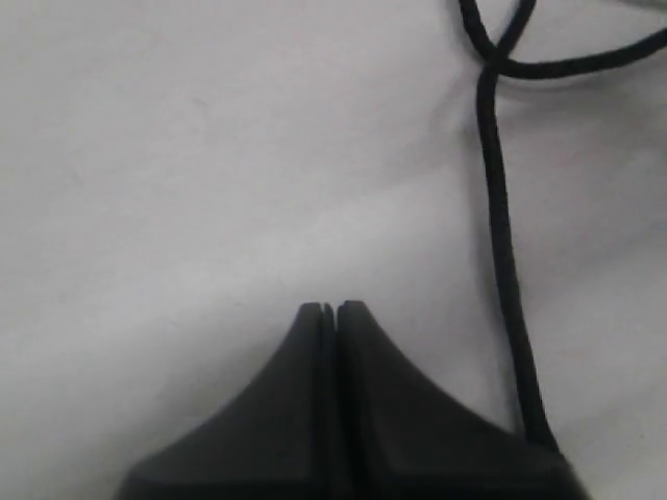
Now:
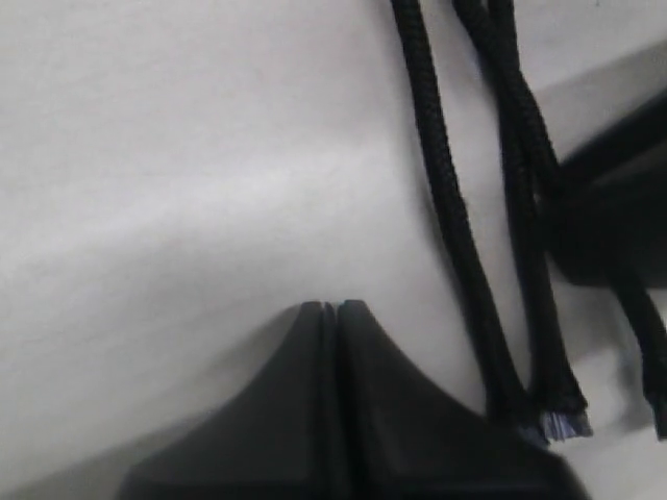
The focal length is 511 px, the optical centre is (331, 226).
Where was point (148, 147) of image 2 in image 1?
[396, 263]
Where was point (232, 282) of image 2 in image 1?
[453, 347]
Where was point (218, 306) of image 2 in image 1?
[445, 363]
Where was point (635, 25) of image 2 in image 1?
out of view
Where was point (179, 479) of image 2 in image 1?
on the gripper
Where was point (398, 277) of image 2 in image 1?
[558, 343]
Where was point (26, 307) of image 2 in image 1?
hidden
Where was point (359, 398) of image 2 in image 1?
on the gripper
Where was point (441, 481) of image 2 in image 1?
on the gripper
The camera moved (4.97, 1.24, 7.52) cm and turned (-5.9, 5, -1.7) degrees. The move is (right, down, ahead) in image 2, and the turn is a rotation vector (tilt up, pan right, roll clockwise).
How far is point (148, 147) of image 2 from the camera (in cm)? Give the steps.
Same point in image 1: (396, 263)
Lens distortion: small
Without the rotation = (396, 263) rotated by (5.9, -5, 1.7) degrees = (351, 211)
Shift in x = 351 − 148 = 203 px
Pixels from centre = 351 − 331 = 20 px
Depth = (focal length × move right − pixels from centre × move ahead) ÷ shift = (511 × 4.97 − 20 × 7.52) ÷ 203 = (2539.67 − 150.4) ÷ 203 = 2389.27 ÷ 203 = 11.8 cm
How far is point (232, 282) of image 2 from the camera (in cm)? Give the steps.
Same point in image 1: (453, 347)
Lens distortion: small
Without the rotation = (453, 347) rotated by (5.9, -5, 1.7) degrees = (402, 294)
Shift in x = 402 − 232 = 170 px
Pixels from centre = 402 − 331 = 71 px
Depth = (focal length × move right − pixels from centre × move ahead) ÷ shift = (511 × 4.97 − 71 × 7.52) ÷ 170 = (2539.67 − 533.92) ÷ 170 = 2005.75 ÷ 170 = 11.8 cm
